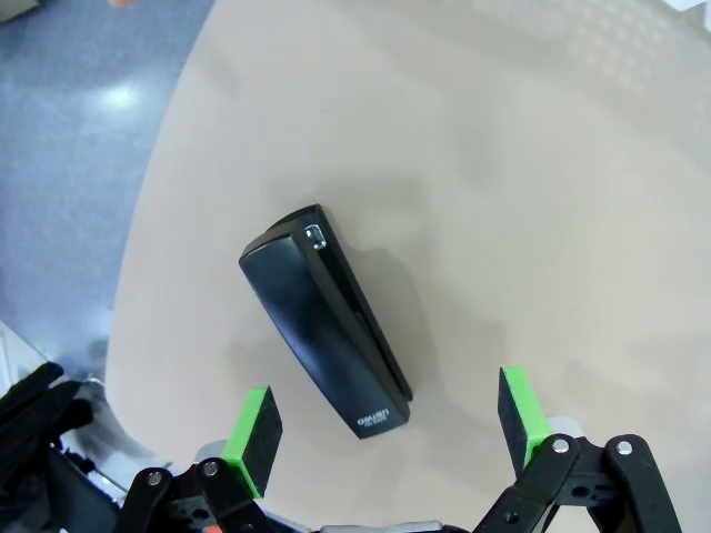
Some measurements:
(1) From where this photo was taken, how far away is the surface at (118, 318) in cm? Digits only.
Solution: 23.8
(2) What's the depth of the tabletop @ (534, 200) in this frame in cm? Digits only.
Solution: 19.6
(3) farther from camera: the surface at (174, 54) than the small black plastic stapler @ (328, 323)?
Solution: Yes.
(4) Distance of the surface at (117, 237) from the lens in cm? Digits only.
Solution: 122.2
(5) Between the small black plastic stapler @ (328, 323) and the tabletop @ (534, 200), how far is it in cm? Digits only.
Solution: 12.5
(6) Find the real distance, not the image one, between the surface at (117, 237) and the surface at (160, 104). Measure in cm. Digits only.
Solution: 47.3
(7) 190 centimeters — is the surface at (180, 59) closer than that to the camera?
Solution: Yes.
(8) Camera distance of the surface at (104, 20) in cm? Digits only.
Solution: 109.5
